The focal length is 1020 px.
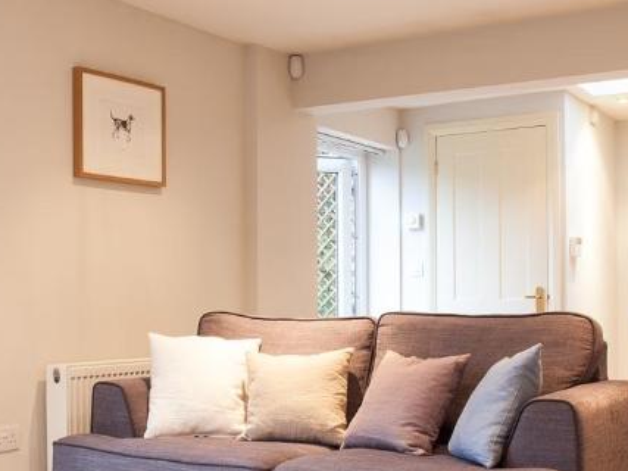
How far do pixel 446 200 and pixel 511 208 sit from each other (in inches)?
18.1

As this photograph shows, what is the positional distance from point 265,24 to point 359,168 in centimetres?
221

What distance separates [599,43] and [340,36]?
4.03 feet

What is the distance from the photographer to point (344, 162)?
6947 mm

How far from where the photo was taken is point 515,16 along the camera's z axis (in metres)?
4.89

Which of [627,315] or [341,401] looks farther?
[627,315]

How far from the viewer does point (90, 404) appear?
3964mm

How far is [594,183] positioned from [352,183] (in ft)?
5.35

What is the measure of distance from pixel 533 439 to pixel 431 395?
0.53 meters

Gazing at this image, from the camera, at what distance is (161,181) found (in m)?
4.68

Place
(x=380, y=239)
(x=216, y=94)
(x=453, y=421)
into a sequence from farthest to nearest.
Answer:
1. (x=380, y=239)
2. (x=216, y=94)
3. (x=453, y=421)

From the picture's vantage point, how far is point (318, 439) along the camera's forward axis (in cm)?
355

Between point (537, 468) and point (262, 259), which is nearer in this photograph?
point (537, 468)

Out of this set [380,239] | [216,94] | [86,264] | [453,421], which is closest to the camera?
[453,421]

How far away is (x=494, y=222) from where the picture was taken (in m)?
6.71

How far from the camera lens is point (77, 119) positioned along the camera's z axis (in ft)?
13.8

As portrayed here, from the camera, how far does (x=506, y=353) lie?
3556 millimetres

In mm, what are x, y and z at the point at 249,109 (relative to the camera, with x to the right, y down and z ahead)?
(-339, -645, 5309)

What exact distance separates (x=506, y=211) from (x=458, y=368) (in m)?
3.30

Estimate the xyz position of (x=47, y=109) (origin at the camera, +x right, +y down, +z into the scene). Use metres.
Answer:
(-1.08, -0.51, 4.11)

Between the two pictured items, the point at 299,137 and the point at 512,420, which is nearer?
the point at 512,420

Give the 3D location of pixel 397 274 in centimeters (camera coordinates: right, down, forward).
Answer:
(56, 27, 697)

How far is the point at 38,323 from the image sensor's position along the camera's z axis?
400 centimetres
